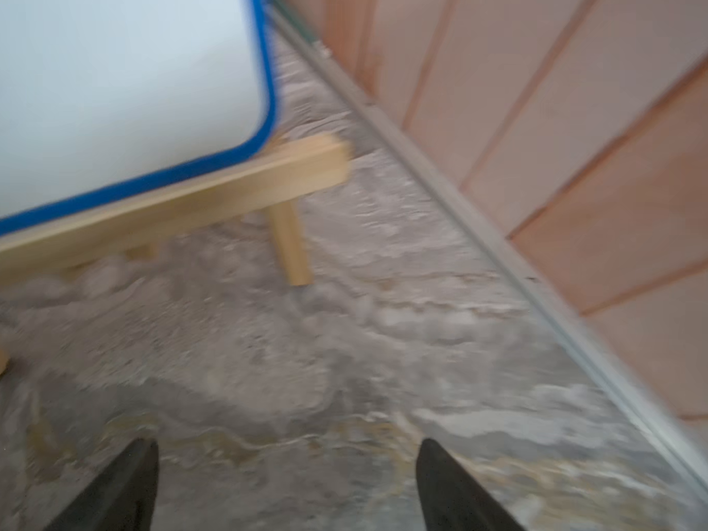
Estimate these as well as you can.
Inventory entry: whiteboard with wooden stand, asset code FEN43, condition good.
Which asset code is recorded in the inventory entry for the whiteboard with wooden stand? FEN43
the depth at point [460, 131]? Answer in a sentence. The picture puts point [460, 131] at a depth of 10.9 inches.
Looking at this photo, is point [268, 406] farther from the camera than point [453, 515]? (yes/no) Yes.
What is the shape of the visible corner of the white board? Rounded
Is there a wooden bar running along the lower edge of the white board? Yes, a light wooden bar runs along the board's lower edge.
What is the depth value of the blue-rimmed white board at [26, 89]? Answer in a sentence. The distance between the lens and the blue-rimmed white board at [26, 89] is 3.5 inches.
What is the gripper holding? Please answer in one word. Nothing
